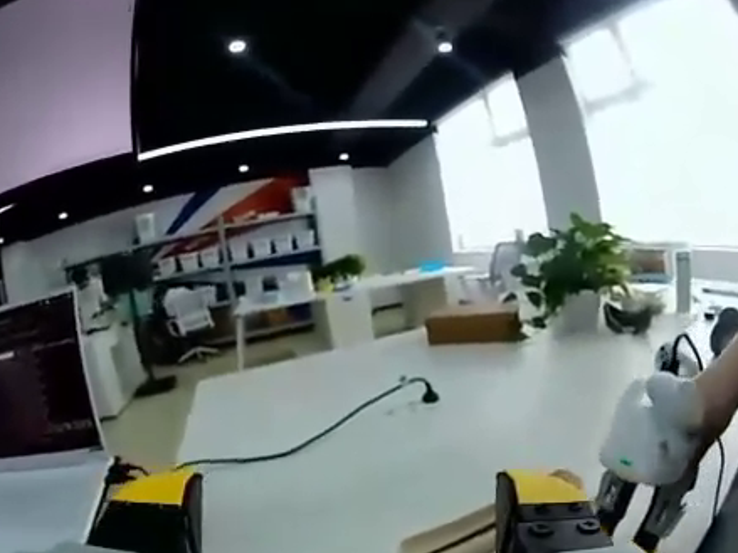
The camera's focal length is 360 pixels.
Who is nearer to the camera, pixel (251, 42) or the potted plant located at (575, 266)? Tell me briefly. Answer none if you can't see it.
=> The potted plant located at (575, 266) is closer.
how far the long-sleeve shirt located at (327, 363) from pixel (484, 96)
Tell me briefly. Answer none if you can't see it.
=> none
